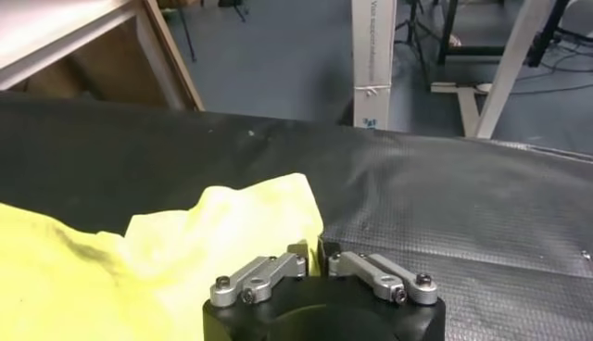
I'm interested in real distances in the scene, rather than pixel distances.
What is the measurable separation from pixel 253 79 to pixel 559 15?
66.25 inches

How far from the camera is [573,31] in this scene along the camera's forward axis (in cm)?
183.7

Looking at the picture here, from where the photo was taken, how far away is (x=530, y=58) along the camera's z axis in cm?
169.8

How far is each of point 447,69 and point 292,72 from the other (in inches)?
37.18

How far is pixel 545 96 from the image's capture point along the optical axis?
59.83 inches

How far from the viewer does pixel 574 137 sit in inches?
51.68

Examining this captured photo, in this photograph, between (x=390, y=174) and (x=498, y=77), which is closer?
(x=390, y=174)

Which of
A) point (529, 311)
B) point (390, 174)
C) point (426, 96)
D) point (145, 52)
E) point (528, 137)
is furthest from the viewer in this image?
point (426, 96)

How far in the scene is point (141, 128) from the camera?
14.29 inches

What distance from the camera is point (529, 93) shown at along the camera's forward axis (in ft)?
5.09

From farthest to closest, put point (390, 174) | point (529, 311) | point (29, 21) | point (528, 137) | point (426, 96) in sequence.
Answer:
point (426, 96)
point (528, 137)
point (29, 21)
point (390, 174)
point (529, 311)

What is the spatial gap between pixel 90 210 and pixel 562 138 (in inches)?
67.55

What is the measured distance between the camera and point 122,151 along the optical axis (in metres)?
0.34

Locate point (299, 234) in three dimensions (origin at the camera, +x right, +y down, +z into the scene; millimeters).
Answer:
(2, 49, 253)

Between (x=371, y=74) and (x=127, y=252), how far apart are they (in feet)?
2.80

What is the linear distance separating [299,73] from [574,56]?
158.8 cm

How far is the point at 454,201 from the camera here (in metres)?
0.24

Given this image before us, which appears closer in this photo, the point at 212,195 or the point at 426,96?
the point at 212,195

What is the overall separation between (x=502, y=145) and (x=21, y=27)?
1050 mm

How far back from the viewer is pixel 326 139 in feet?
1.01

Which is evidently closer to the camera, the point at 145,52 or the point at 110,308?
the point at 110,308

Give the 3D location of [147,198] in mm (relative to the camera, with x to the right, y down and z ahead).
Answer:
(-140, 21, 283)

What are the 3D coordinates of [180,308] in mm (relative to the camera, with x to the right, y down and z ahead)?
(-79, 88, 203)
